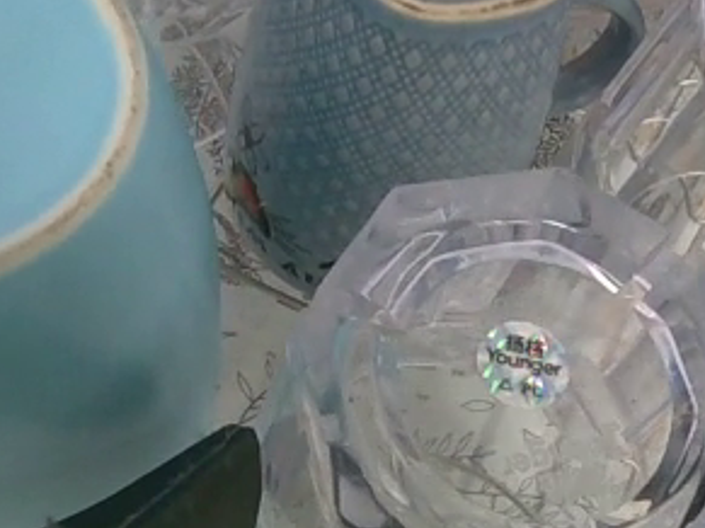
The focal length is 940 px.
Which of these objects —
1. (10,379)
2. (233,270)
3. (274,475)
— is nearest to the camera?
(10,379)

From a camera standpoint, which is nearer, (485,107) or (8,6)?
(8,6)

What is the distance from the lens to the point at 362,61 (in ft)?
0.533

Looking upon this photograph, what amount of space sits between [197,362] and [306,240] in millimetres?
62

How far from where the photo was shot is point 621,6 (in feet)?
0.673

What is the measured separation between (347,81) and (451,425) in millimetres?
66

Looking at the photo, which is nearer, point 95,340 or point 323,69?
point 95,340

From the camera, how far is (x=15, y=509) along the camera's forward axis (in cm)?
13.9

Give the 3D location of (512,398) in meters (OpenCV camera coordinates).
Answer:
(0.023, 0.019, 0.133)

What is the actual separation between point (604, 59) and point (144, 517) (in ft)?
0.526

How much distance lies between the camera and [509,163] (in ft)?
0.616

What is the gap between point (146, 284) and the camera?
12.1cm

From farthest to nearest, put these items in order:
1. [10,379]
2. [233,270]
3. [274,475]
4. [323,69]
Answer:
[233,270] → [323,69] → [274,475] → [10,379]

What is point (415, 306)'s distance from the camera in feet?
0.447

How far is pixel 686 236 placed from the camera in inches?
7.46

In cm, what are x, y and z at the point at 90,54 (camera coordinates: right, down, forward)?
(-3.0, -2.4, 11.8)

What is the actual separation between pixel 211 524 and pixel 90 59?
6.0 cm

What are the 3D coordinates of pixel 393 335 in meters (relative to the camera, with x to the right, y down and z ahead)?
(0.006, 0.010, 0.135)

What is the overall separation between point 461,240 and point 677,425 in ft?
0.135

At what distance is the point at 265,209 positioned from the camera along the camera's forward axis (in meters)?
0.207

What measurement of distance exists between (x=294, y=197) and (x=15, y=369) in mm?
90

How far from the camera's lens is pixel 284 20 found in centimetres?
17.3

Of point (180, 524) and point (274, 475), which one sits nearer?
point (180, 524)
